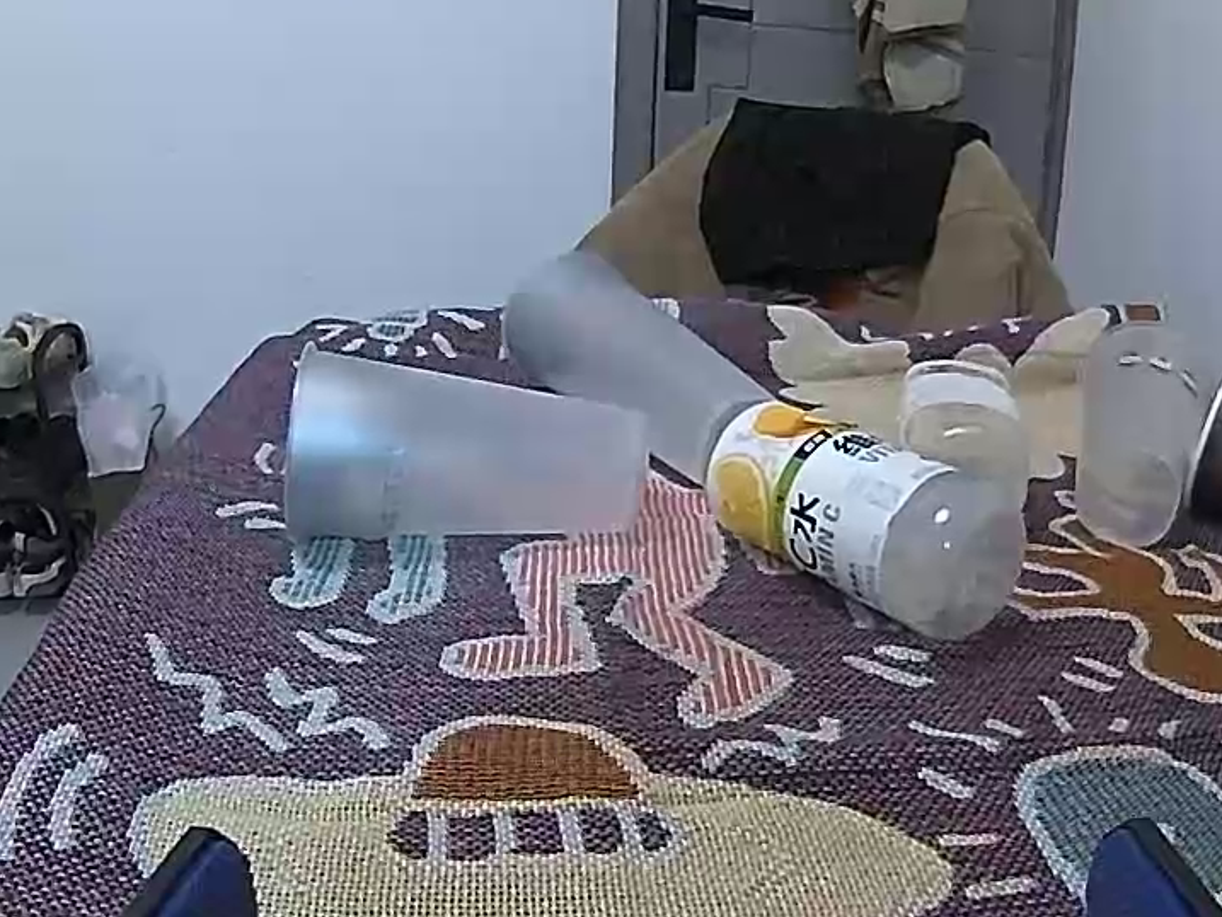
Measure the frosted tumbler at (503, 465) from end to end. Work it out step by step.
Real size: about 15.3 cm
Opposite edges: (286, 442), (642, 480)
Apparent size = sqrt((642 - 286)^2 + (480 - 442)^2) = 358 px
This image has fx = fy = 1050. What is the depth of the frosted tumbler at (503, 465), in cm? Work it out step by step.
Distance = focal length * real size / apparent size = 1050 * 15.3 / 358 = 44.9 cm
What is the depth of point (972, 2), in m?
1.750
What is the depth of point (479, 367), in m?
0.642
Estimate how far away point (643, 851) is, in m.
0.287
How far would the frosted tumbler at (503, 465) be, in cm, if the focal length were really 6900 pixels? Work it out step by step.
Distance = focal length * real size / apparent size = 6900 * 15.3 / 358 = 294.9 cm
